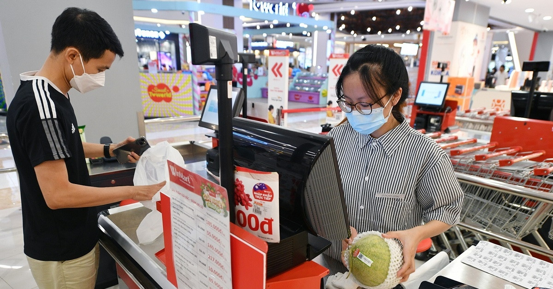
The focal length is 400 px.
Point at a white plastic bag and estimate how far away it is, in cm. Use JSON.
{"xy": [152, 176], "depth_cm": 131.6}
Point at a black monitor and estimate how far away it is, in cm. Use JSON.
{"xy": [296, 174], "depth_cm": 78.7}
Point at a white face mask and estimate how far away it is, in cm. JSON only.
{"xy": [86, 80], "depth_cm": 123.4}
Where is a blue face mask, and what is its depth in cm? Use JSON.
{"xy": [367, 120], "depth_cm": 112.8}
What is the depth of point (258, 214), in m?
0.770
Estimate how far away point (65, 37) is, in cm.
112.8
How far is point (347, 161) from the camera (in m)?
1.220
